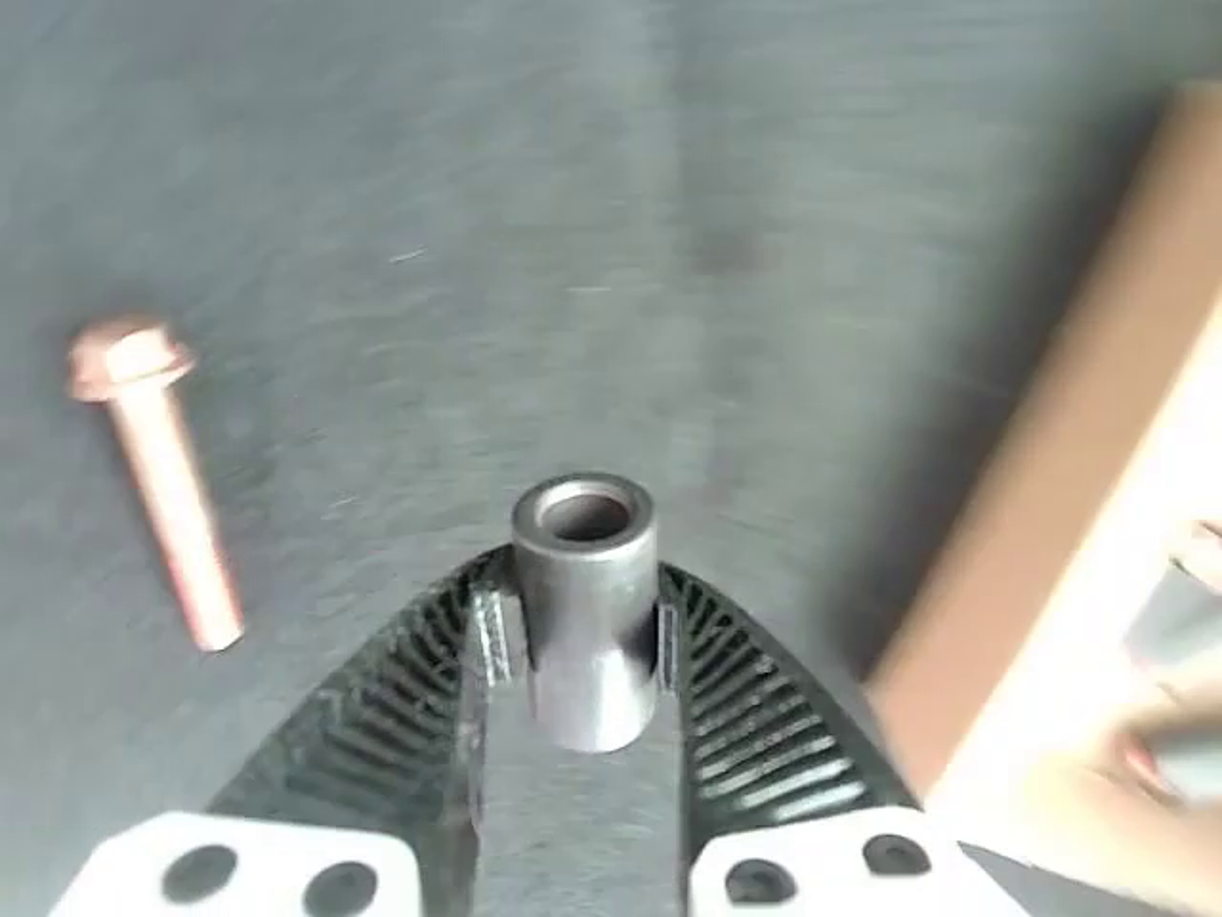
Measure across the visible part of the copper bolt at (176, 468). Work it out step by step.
Real size ≈ 6.7 cm
Opposite edges: (105, 323), (240, 598)
Apparent size = √((240 − 105)² + (598 − 323)²) = 306 px
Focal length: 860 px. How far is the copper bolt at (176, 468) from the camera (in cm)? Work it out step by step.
Depth = focal length × real size / apparent size = 860 × 6.7 / 306 = 18.8 cm
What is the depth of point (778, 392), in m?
0.192
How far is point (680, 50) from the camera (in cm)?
16.0
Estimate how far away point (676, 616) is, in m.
0.119
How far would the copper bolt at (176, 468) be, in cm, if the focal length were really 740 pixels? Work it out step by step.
Depth = focal length × real size / apparent size = 740 × 6.7 / 306 = 16.2 cm
